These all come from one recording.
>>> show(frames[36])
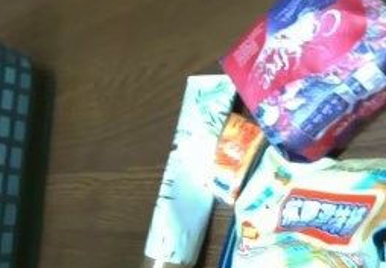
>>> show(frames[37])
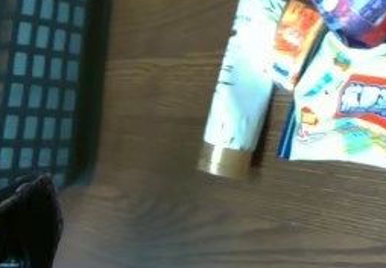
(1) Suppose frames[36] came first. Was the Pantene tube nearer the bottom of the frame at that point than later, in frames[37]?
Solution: yes
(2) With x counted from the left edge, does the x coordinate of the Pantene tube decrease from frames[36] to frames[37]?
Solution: no
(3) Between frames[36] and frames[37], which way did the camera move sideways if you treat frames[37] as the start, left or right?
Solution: right
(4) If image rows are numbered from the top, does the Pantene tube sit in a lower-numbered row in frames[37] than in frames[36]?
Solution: yes
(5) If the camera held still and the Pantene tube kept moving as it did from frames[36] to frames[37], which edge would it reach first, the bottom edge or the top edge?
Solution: the top edge
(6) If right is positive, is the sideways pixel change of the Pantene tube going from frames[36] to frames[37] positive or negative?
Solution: positive
